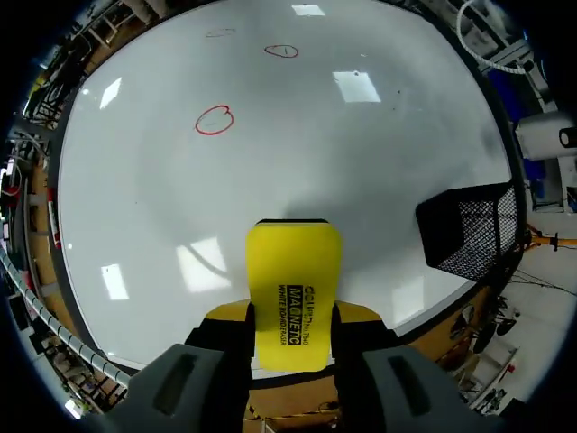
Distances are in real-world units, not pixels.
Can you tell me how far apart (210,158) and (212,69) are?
0.115m

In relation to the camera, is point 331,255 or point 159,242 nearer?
point 331,255

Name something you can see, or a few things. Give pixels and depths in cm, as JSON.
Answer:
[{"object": "yellow eraser", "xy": [295, 297], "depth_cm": 9.1}]

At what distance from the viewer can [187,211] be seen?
0.152 metres

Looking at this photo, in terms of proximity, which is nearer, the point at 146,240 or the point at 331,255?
the point at 331,255

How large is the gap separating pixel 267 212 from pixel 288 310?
86 mm

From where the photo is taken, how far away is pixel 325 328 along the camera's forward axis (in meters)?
0.093

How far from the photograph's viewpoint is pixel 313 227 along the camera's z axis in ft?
0.296

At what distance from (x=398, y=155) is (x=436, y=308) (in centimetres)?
19.2

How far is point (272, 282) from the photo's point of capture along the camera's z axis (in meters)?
0.091

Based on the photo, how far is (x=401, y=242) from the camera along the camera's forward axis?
0.540 feet

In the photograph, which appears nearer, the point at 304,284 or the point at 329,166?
the point at 304,284

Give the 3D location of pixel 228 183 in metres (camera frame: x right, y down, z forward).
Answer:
(-0.055, -0.032, 0.154)

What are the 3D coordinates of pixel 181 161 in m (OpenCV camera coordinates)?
(-0.105, -0.055, 0.150)

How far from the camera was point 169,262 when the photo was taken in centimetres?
15.1

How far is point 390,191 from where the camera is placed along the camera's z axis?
0.163 meters

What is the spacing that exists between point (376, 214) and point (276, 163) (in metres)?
0.100

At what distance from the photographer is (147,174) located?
0.147 meters
